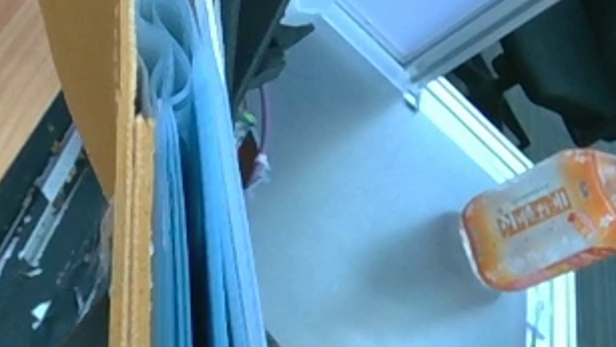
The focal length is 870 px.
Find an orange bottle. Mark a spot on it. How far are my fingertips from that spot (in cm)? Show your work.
Where the fingertips would meet: at (185, 303), depth ≈ 14.9 cm
Orange bottle: at (554, 217), depth ≈ 79.0 cm
Ahead = object depth - fingertip depth = 79.0 - 14.9 = 64.1 cm
Right of the fingertips ≈ 33.4 cm
Down from the fingertips ≈ 0.2 cm
Straight-line distance = √(ahead² + right² + down²) = √(64.1² + 33.4² + 0.2²) = 72.3 cm
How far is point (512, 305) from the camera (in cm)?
89.3
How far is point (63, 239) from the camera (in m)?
0.571
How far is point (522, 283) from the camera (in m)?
0.851
